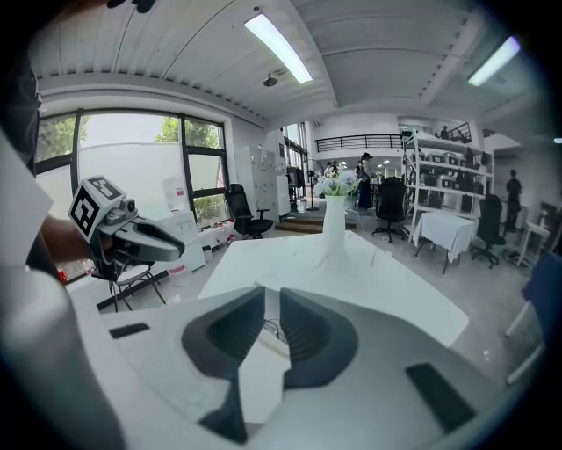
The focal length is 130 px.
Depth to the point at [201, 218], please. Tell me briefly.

Looks like 8.2 feet.

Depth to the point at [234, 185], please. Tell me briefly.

Looks like 6.9 feet.

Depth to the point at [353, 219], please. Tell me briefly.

Looks like 9.3 feet.

